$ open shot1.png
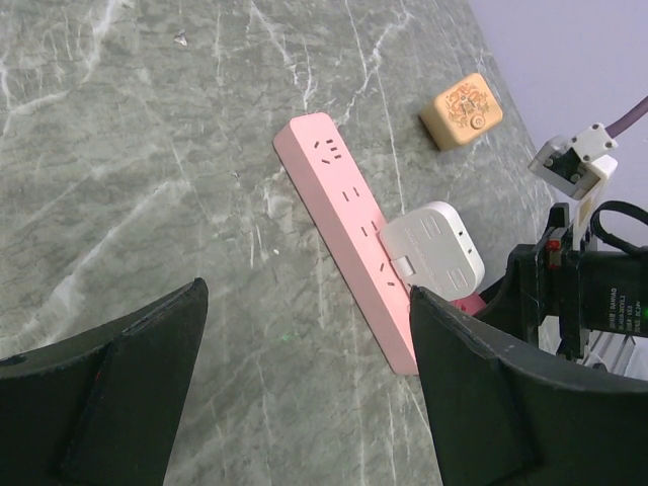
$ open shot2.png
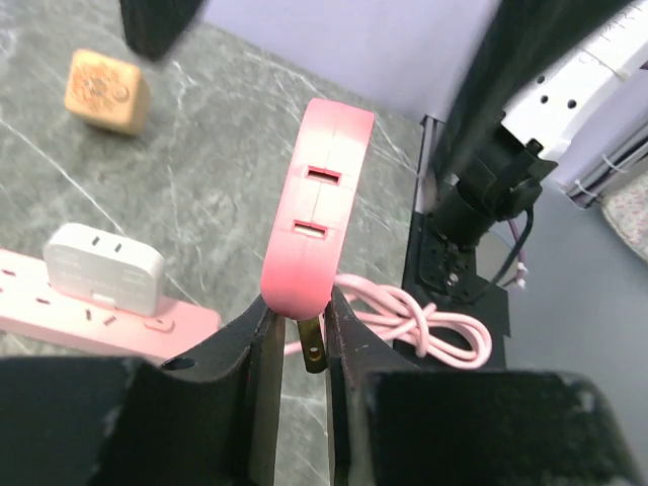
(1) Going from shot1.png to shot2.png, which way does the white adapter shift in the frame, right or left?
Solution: left
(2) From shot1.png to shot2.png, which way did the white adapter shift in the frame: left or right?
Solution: left
